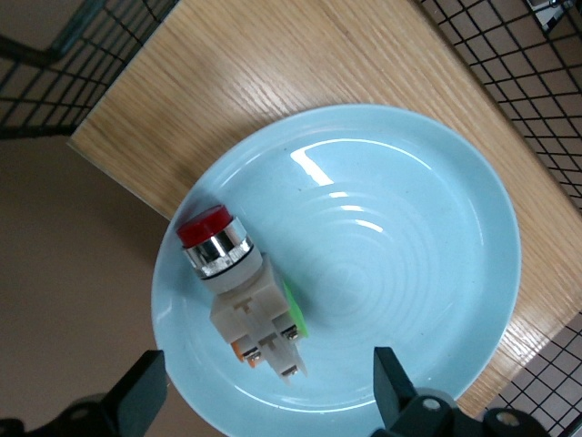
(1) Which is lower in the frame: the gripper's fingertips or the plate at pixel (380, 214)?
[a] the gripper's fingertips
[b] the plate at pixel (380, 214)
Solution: [a] the gripper's fingertips
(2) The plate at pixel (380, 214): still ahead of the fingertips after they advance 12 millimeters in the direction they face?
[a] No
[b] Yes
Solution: [b] Yes
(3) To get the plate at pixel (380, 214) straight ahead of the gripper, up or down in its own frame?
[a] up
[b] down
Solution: [a] up
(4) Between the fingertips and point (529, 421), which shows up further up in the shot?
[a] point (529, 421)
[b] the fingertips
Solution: [b] the fingertips
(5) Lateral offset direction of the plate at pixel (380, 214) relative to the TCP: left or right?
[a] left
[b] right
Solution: [b] right
